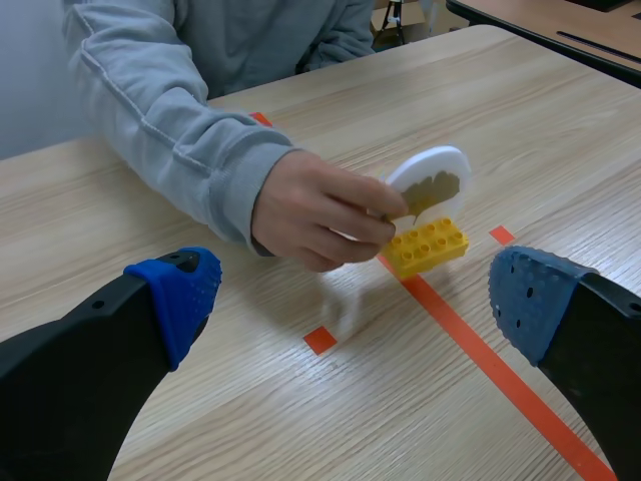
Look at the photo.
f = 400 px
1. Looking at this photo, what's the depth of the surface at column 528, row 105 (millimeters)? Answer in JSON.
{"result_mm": 559}
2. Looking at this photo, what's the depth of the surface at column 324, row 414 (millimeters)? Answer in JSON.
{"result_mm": 279}
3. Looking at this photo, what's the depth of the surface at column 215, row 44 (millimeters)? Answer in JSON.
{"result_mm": 548}
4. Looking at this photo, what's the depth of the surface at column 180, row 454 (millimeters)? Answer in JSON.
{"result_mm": 260}
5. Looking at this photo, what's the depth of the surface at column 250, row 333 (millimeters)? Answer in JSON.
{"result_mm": 318}
